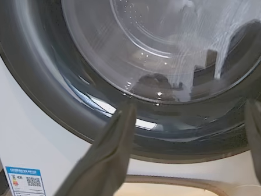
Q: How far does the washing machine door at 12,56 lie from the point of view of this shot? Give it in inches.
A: 16.2 in
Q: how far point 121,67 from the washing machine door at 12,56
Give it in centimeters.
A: 14.8 cm
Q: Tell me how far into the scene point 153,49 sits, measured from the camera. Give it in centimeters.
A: 42.9 cm
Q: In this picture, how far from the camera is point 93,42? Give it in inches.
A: 17.2 in
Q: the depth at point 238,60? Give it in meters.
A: 0.394 m
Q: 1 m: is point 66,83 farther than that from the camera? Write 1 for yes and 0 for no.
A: 0
